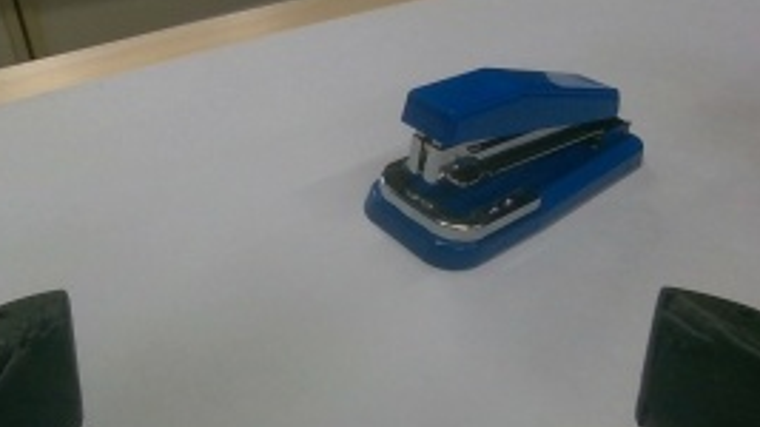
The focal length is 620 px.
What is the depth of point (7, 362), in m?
0.074
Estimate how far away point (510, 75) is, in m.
0.235
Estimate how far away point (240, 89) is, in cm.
34.4
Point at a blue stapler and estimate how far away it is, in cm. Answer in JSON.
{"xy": [525, 143], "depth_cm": 25.2}
